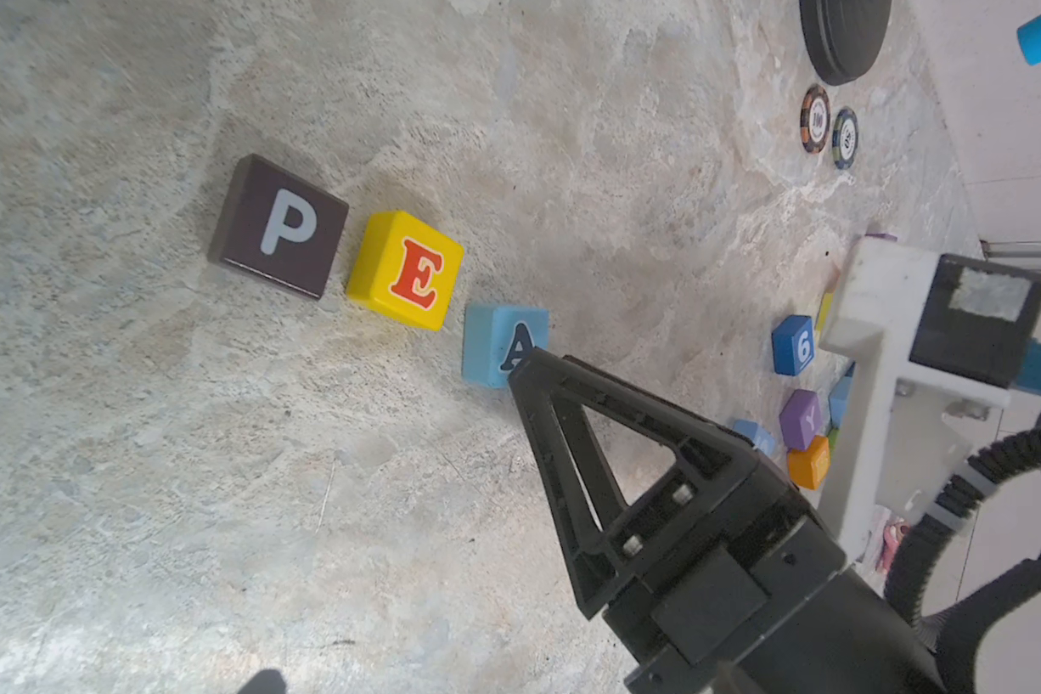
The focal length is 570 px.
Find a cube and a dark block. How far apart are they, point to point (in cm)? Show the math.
Cube: pixel (796, 334), depth ≈ 37.9 cm
Dark block: pixel (281, 224), depth ≈ 15.8 cm
Difference across the image ≈ 25.6 cm
Depth difference = 37.9 - 15.8 = 22.1 cm
Distance = sqrt(difference across the image^2 + depth difference^2) = sqrt(25.6^2 + 22.1^2) = 33.8 cm
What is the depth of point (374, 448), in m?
0.20
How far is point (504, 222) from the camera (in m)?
0.23
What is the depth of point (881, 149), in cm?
46.6
